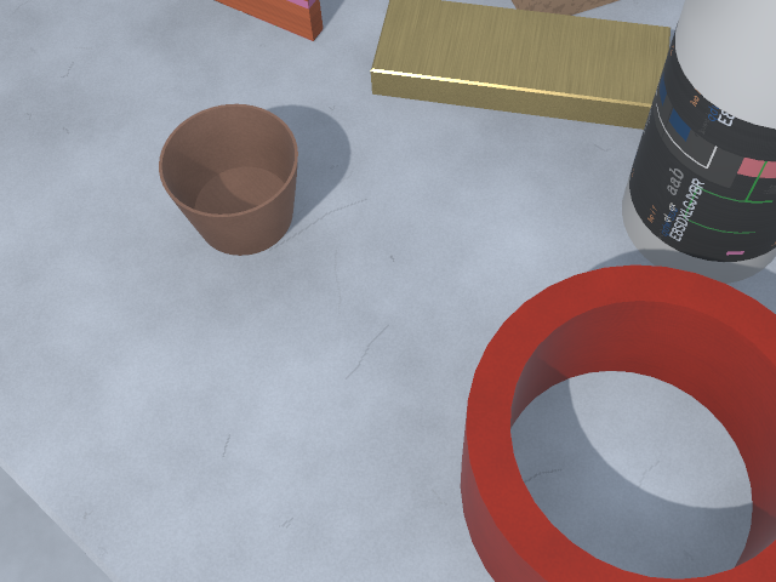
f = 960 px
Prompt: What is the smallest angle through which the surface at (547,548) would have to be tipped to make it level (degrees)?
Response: 0

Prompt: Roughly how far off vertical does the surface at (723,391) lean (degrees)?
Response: 0

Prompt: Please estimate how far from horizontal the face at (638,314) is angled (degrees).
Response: 90

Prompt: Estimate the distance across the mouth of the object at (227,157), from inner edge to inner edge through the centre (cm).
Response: 4

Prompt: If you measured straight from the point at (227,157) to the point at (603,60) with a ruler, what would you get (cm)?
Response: 14

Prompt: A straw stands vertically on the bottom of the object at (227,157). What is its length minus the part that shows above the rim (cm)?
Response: 3

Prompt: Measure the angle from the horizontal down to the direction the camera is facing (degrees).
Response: 61

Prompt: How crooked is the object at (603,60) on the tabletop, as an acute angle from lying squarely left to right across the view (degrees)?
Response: 11

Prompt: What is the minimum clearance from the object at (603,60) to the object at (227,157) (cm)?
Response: 5

